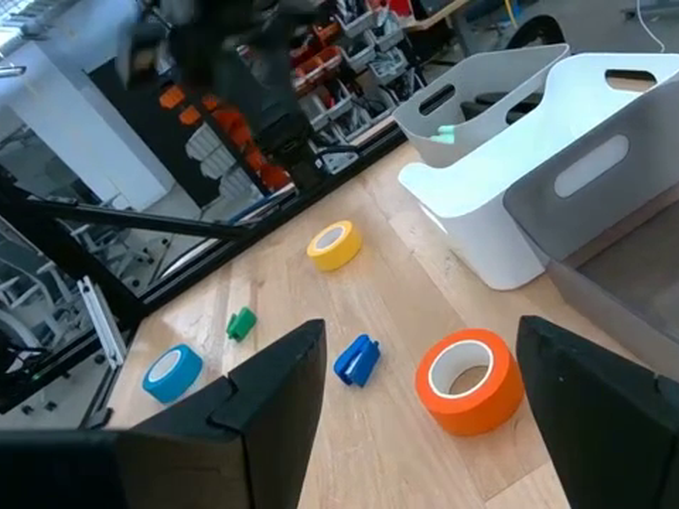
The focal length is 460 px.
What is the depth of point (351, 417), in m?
0.331
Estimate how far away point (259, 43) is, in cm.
42.0
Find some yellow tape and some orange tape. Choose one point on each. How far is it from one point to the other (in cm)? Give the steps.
Yellow tape: pixel (335, 245), depth ≈ 50.9 cm
Orange tape: pixel (470, 412), depth ≈ 25.4 cm
Difference in the image plane ≈ 13.9 cm
Depth difference = 50.9 - 25.4 = 25.5 cm
Total distance = √(difference in the image plane² + depth difference²) = √(13.9² + 25.5²) = 29.0 cm
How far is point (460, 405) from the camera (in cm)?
25.9
